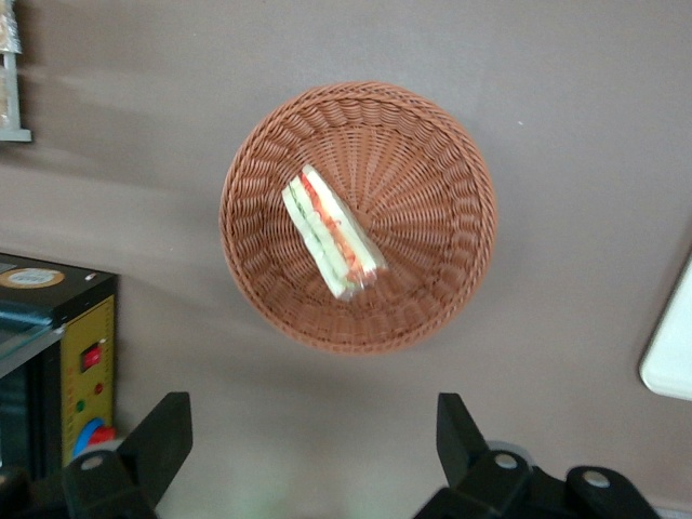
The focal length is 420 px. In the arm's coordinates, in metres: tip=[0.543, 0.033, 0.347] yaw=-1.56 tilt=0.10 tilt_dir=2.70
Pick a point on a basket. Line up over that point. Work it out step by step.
Basket: at (397, 159)
Where the gripper would land: (345, 258)
Offset right in the image ≈ 0.054 m
Offset up in the image ≈ 0.087 m
Image right, in the arm's axes = (cos(yaw), sin(yaw)) = (cos(-1.56), sin(-1.56)) = (0.011, -1.000)
Image up, in the arm's axes = (-sin(yaw), cos(yaw)) = (1.000, 0.011)
Move = offset right * image right + offset up * image up = 0.054 * (0.011, -1.000) + 0.087 * (1.000, 0.011) = (0.088, -0.053) m
New position = tip + move = (0.543, 0.033) + (0.088, -0.053) = (0.631, -0.020) m
Distance to move = sqrt(0.088^2 + (-0.053)^2) = 0.103 m
Already lined up (within 0.02 m)? 0.103 >= 0.02, so no
